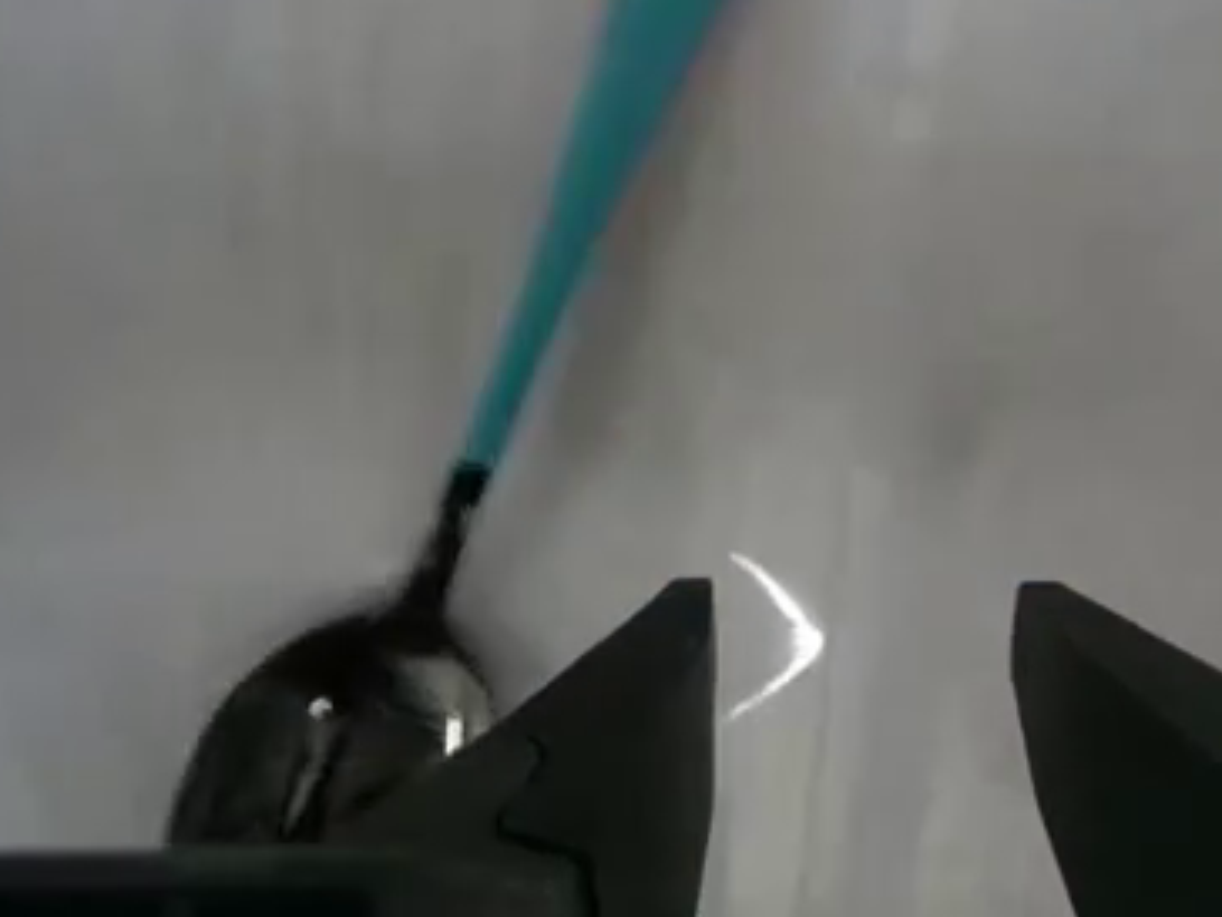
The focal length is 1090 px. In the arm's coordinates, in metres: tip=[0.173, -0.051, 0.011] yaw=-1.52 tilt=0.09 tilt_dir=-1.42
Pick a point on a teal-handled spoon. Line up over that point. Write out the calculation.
Teal-handled spoon: pixel (569, 223)
Spot straight below the gripper: (835, 519)
Gap right in the picture ≈ -0.030 m
Gap up in the picture ≈ 0.037 m
Picture right, in the arm's axes = (cos(yaw), sin(yaw)) = (cos(-1.52), sin(-1.52)) = (0.051, -0.999)
Picture up, in the arm's axes = (-sin(yaw), cos(yaw)) = (0.999, 0.051)
Move = gap right × picture right + gap up × picture up = -0.030 × (0.051, -0.999) + 0.037 × (0.999, 0.051) = (0.035, 0.032) m
Target = tip + move = (0.173, -0.051) + (0.035, 0.032) = (0.208, -0.019) m
Length of the move = √(0.035² + 0.032²) = 0.047 m
Lined up before moving (within 0.02 m)? 0.047 ≥ 0.02, so no
